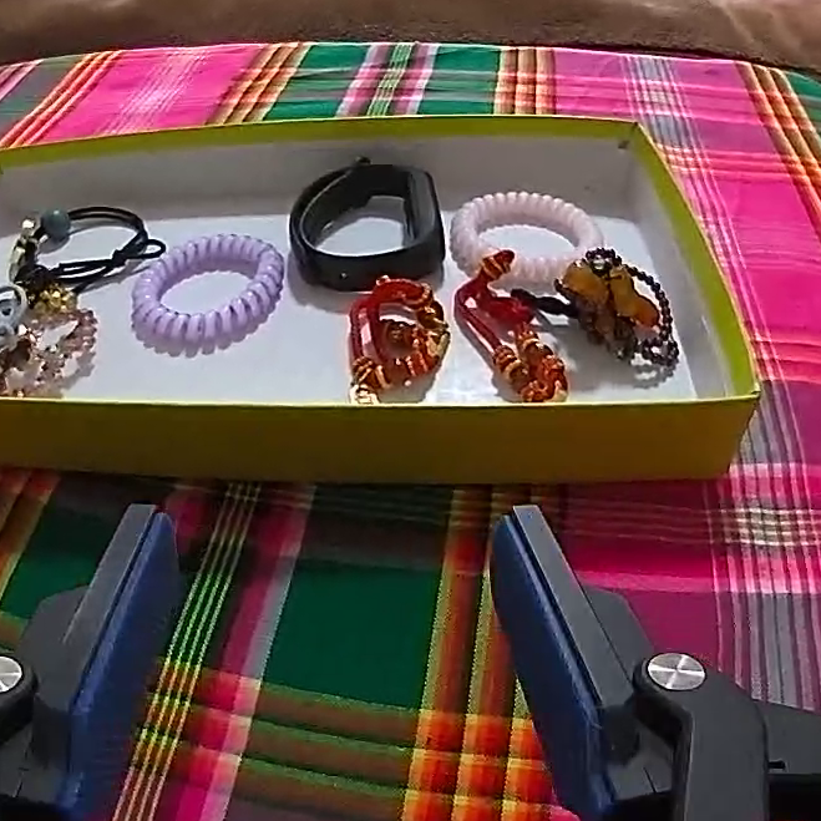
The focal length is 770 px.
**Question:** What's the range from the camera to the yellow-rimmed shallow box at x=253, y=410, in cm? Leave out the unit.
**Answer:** 18.4

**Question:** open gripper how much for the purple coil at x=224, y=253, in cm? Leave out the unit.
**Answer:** 5.2

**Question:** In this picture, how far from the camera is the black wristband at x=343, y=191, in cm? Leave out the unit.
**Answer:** 29.3

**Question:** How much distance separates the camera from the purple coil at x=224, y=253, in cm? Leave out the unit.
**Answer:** 27.8

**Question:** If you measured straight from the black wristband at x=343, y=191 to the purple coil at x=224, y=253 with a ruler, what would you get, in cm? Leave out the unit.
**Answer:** 5.3

